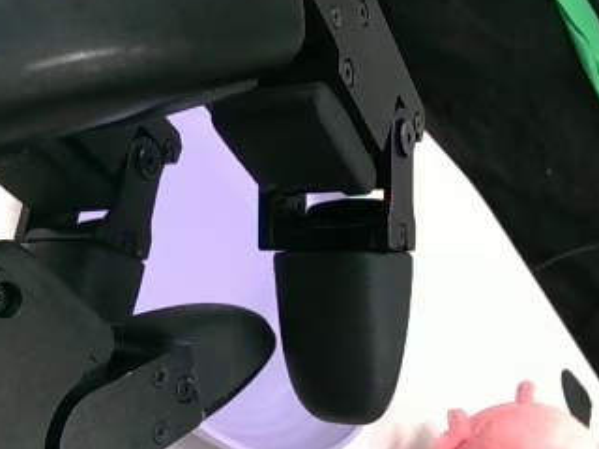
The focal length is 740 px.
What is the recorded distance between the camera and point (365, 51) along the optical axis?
12.8 centimetres

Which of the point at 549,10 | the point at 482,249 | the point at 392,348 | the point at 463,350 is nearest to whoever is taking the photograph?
the point at 392,348

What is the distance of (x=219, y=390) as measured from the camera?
0.410 feet

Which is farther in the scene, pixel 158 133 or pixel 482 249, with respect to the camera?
pixel 482 249

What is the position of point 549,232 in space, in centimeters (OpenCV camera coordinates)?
(32.3, 1.1, 95.3)

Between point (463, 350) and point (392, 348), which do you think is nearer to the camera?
point (392, 348)

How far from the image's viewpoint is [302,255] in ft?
0.46

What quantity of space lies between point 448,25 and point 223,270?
619mm

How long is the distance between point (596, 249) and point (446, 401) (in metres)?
0.56

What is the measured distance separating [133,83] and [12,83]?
0.01 metres

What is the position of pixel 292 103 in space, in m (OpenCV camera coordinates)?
(-0.001, -0.020, 0.121)

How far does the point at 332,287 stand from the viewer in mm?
140

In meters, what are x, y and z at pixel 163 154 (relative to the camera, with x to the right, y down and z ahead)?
(-0.025, -0.013, 0.141)

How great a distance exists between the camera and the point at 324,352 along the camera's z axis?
0.14m

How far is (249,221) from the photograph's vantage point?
0.36 m

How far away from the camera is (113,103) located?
74 millimetres

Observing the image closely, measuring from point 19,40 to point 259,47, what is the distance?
1.22 inches

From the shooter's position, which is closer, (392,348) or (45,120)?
(45,120)

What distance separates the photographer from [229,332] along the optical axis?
12.8 centimetres

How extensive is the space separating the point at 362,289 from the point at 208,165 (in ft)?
0.73

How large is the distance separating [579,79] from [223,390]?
818 millimetres

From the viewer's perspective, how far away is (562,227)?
0.94 meters

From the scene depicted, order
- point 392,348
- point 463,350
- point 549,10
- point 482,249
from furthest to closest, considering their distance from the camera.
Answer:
point 549,10
point 482,249
point 463,350
point 392,348
